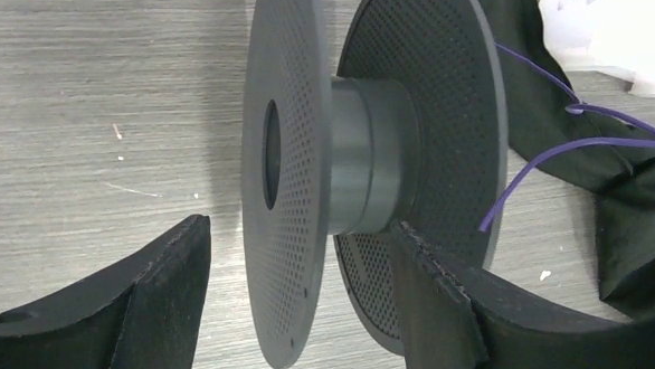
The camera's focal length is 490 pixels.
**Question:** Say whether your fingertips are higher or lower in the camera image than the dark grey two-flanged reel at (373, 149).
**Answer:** lower

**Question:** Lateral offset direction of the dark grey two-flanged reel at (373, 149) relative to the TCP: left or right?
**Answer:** right

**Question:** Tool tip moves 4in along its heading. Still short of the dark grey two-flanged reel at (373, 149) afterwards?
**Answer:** no

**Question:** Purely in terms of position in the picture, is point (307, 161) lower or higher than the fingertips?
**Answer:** higher

